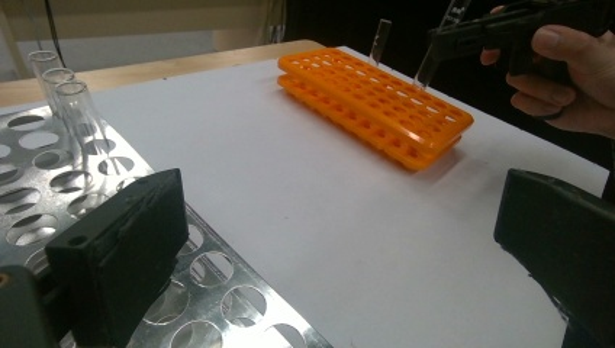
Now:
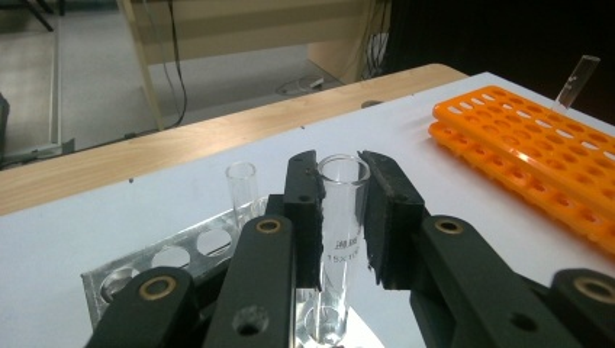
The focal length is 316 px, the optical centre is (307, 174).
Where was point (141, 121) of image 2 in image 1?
hidden
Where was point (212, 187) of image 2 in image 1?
hidden
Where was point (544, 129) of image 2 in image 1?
[360, 76]
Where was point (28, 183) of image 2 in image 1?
out of view
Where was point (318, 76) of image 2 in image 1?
hidden
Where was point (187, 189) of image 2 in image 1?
hidden
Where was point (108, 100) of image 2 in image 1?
out of view
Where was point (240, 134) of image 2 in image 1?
[102, 85]
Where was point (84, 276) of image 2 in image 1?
out of view
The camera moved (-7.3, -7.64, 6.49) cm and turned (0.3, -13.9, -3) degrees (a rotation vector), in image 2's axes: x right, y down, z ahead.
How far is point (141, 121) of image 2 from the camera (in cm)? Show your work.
In image 1: hidden, so can't triangulate
Depth by eye ≈ 160.8 cm
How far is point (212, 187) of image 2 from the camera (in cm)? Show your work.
In image 1: hidden, so can't triangulate
Depth by eye ≈ 30.4 cm
